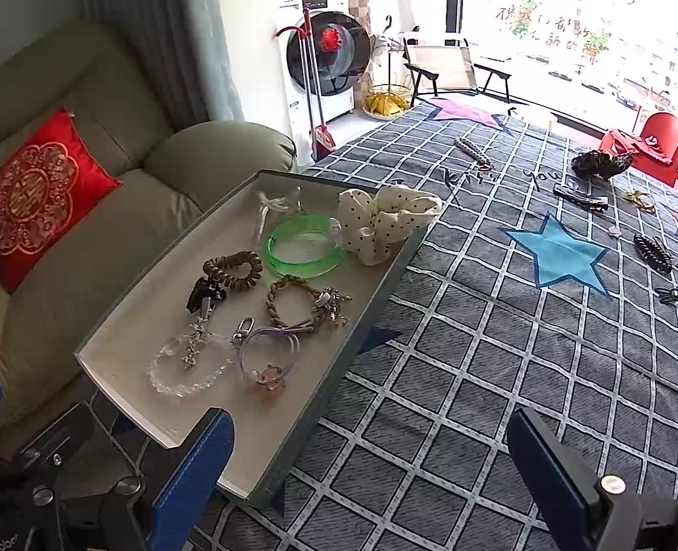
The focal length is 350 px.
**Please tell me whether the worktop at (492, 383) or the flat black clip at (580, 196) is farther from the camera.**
It would be the flat black clip.

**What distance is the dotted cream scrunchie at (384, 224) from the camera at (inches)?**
10.8 in or so.

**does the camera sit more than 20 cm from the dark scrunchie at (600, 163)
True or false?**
True.

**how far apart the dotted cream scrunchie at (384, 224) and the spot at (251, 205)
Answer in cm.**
They're about 18.1 cm apart.

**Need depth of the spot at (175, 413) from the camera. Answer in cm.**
22.3 cm, roughly.

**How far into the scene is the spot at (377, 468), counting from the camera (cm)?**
19.0 cm from the camera.

